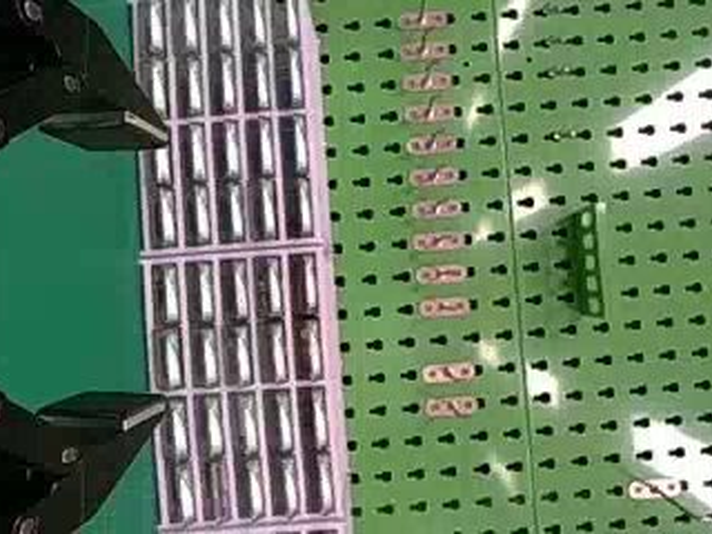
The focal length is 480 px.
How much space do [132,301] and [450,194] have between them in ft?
1.517

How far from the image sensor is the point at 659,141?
719mm

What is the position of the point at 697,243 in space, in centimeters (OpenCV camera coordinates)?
(52.3, -3.6, 70.9)

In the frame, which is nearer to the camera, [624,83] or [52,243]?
[52,243]

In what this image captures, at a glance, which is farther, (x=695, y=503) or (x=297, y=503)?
(x=695, y=503)

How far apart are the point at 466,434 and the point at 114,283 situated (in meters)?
0.521

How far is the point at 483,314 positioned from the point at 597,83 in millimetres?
401

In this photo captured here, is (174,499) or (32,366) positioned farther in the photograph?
(174,499)

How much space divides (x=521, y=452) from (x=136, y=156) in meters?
0.673

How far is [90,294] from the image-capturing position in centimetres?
50.6

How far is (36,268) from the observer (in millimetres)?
438

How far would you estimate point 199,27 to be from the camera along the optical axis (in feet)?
1.965

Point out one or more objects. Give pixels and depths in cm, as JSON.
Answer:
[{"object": "small green rack", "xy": [588, 263], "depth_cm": 67.6}]

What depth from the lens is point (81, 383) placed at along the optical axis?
0.492m

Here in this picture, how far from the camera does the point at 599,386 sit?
706 millimetres

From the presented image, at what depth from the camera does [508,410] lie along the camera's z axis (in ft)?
2.331

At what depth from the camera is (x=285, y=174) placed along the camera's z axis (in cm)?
59.1

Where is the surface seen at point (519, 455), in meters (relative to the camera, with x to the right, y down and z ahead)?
(0.246, 0.283, 0.706)
